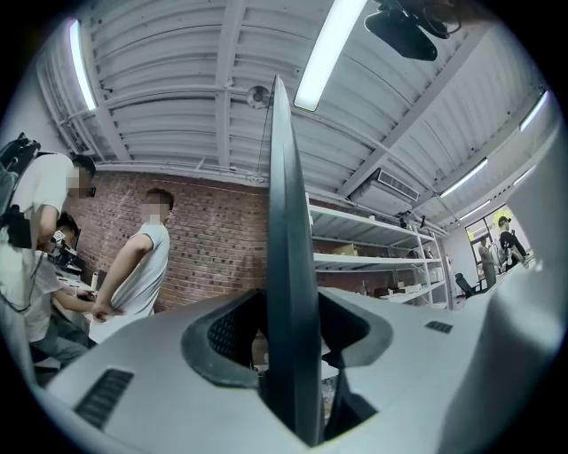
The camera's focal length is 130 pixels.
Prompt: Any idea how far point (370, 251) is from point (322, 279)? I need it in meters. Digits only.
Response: 1.04

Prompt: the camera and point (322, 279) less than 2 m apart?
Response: Yes

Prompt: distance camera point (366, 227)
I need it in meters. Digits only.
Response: 1.41

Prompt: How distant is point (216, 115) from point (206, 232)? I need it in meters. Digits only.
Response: 1.32

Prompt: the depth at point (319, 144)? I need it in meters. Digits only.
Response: 1.63

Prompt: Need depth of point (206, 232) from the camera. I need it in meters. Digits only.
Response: 1.43

